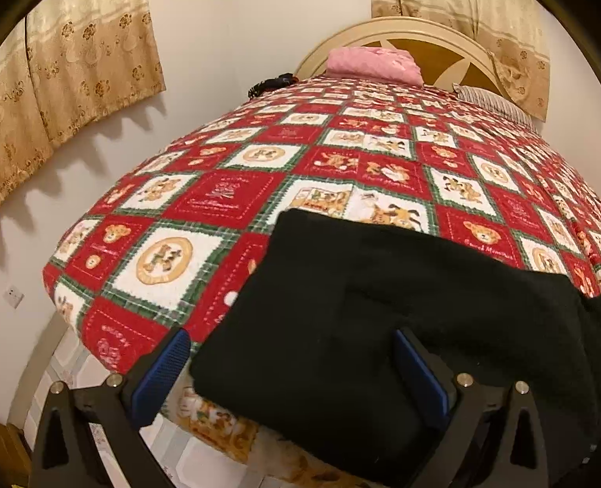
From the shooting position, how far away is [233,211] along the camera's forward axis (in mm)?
207

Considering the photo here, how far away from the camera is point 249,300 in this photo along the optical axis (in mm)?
116

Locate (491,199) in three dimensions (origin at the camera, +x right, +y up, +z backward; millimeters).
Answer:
(231, 58, -219)

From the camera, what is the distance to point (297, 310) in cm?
11.0

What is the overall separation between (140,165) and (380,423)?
51.9 cm

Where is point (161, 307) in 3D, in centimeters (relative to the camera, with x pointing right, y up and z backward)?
(-9.4, -4.2, -13.9)

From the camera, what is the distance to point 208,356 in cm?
9.6

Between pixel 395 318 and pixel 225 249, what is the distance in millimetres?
126

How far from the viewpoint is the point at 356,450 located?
0.067 m

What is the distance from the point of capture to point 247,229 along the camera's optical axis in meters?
0.189

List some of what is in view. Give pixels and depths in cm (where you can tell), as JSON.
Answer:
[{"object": "pink folded cloth", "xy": [374, 65], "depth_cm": 102.9}, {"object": "striped pillow", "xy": [491, 100]}, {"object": "black pants", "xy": [393, 306], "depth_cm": 11.4}]

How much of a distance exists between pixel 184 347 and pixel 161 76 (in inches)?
54.98

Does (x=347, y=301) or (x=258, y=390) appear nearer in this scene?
(x=258, y=390)

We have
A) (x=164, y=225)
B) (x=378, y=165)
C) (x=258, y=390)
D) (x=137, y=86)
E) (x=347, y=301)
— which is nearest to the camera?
(x=258, y=390)

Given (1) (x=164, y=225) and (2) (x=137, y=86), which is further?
(2) (x=137, y=86)

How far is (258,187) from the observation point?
23.2cm

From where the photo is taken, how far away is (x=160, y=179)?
27.1 centimetres
